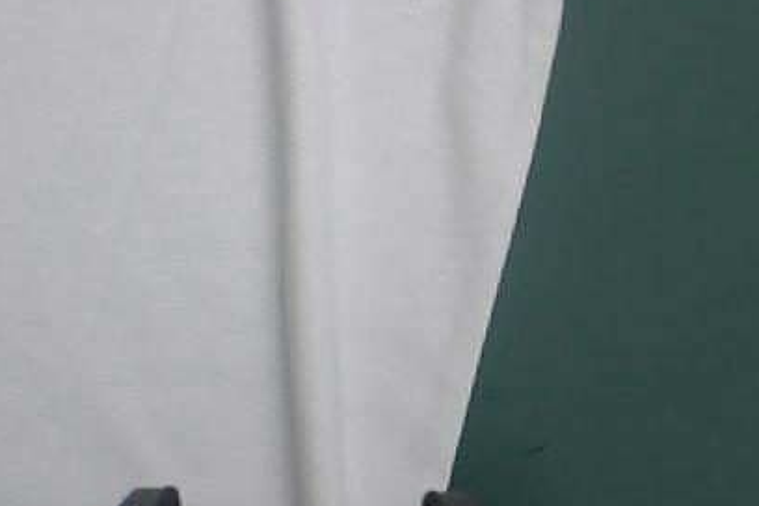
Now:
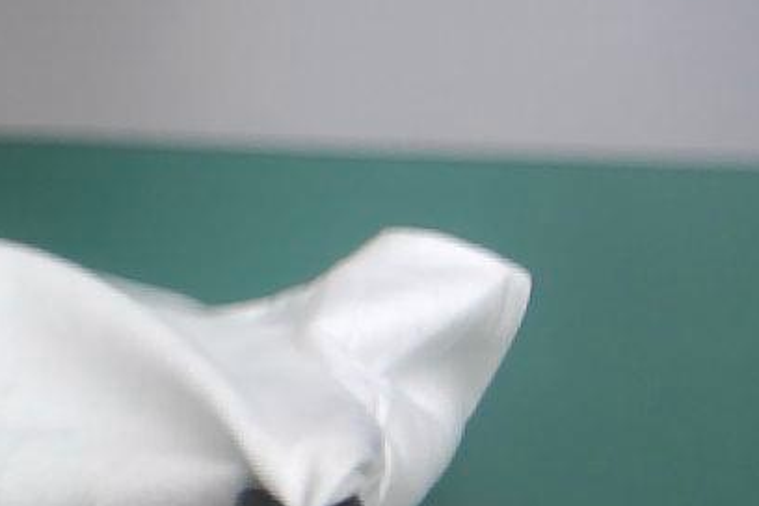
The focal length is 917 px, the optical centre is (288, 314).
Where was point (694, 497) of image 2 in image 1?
out of view
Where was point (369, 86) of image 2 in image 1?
out of view
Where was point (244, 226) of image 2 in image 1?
out of view
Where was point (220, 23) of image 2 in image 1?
out of view
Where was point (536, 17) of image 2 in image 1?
out of view
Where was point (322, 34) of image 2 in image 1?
out of view
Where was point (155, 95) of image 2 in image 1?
out of view
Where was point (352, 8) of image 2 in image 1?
out of view
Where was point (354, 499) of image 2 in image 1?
on the gripper
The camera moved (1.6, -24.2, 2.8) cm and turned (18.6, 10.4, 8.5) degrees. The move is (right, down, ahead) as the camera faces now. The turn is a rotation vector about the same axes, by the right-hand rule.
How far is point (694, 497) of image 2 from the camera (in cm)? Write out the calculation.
Same point in image 1: out of view, so can't triangulate
Estimated depth ≈ 40.5 cm
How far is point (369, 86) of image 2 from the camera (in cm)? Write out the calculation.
Same point in image 1: out of view, so can't triangulate
Estimated depth ≈ 52.4 cm
